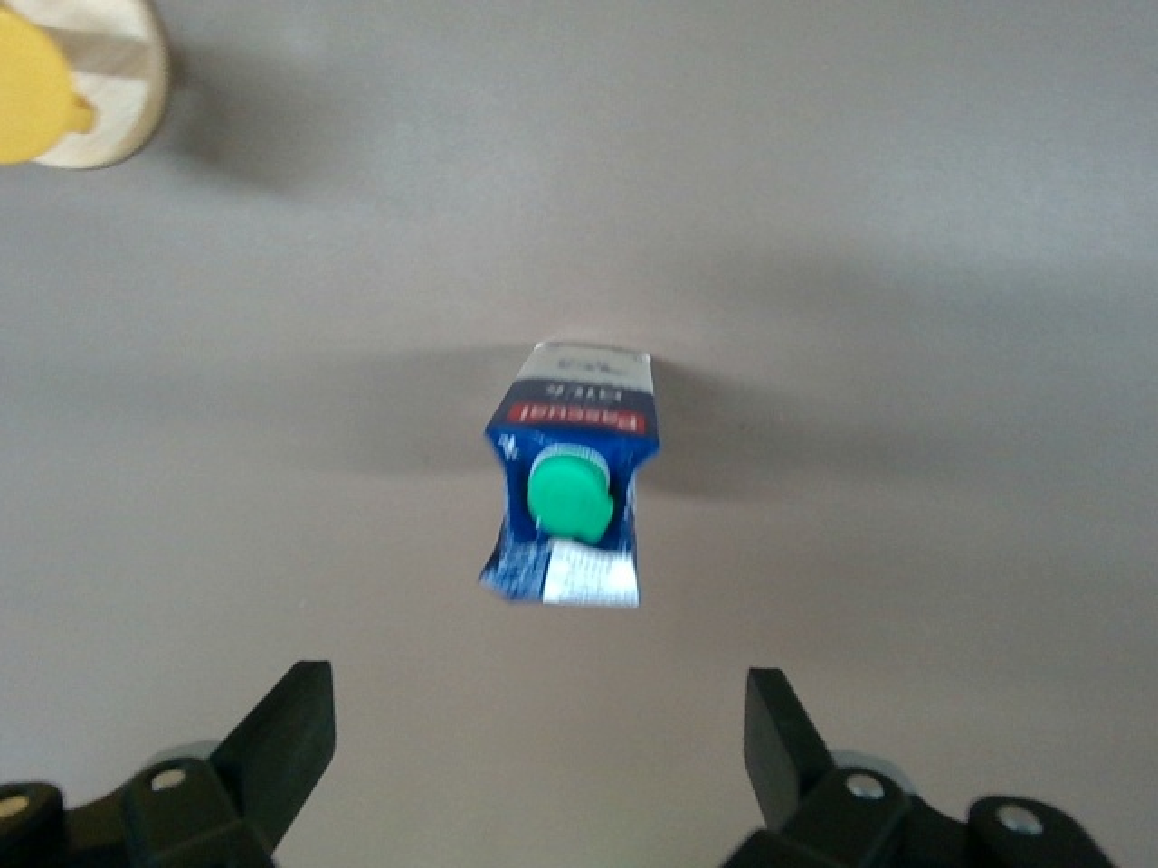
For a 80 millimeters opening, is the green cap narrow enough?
Yes.
